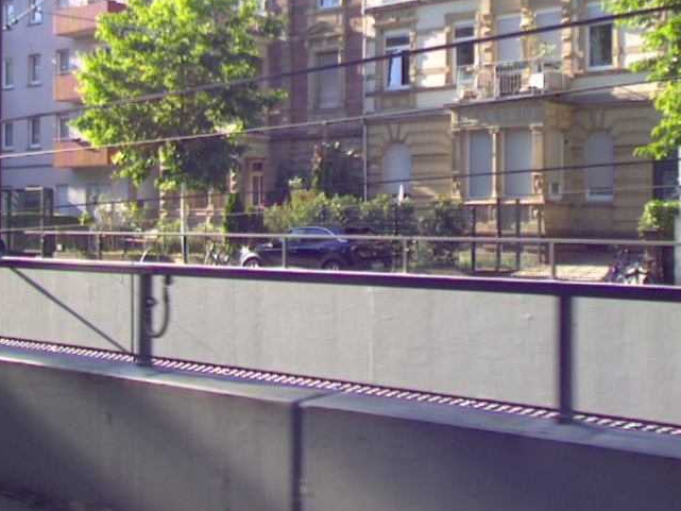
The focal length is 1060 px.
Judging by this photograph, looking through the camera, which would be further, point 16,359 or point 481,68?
point 481,68

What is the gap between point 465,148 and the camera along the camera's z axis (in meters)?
32.4

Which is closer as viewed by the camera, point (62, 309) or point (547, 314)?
point (547, 314)

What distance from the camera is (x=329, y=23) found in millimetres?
37269

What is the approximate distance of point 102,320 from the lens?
54.8 feet

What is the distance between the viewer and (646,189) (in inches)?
1212

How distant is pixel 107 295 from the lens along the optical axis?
54.5 ft

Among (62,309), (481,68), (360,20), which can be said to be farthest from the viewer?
(360,20)

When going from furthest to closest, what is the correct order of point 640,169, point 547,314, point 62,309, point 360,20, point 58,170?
point 58,170, point 360,20, point 640,169, point 62,309, point 547,314

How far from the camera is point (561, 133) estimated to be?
3215cm

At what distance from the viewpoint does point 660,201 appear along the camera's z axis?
2485 centimetres

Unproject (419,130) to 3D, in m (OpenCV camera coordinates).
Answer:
(2.58, -4.07, 35.33)

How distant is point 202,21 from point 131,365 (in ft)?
47.3

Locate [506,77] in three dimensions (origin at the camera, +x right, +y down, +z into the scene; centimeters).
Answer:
(482, -510, 3129)

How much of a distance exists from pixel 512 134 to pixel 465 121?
4.82ft

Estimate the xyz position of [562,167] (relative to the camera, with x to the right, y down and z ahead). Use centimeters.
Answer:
(661, -259, 3221)

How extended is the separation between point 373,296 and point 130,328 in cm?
465

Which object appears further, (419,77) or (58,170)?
(58,170)

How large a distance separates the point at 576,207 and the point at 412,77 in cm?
720

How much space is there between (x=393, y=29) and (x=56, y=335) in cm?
2164

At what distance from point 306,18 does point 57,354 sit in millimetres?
23284

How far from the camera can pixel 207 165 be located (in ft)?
90.8

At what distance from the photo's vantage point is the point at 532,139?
3104cm
